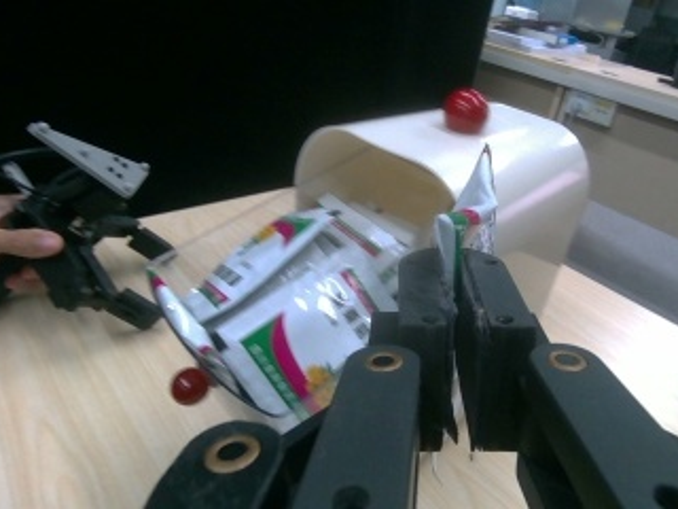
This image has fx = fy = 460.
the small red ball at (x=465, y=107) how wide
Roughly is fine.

Just about 2 cm.

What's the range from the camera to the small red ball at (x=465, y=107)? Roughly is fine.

I'd estimate 25 cm.

